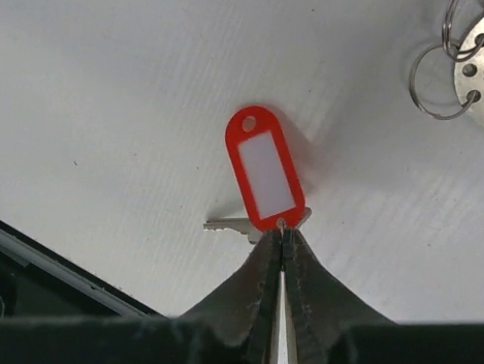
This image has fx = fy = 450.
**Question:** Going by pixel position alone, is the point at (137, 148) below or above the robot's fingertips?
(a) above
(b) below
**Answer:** (a) above

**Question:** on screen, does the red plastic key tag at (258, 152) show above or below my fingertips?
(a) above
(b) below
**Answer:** (a) above

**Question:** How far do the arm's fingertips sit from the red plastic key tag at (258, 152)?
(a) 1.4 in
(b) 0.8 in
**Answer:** (a) 1.4 in

